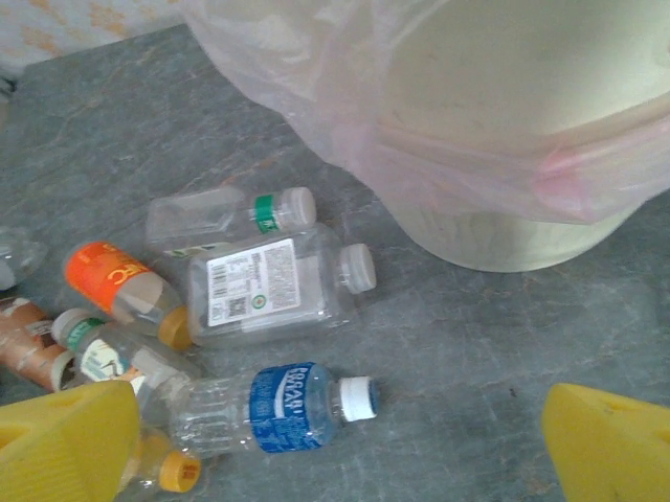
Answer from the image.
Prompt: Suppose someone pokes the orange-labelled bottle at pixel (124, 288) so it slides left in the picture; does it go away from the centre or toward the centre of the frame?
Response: away from the centre

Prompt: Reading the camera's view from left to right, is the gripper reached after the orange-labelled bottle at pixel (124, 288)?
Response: yes

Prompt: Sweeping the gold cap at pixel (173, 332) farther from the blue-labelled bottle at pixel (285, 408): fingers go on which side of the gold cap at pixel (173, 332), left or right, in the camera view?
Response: right

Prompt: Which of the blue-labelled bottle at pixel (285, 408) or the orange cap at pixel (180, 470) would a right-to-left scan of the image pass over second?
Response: the orange cap

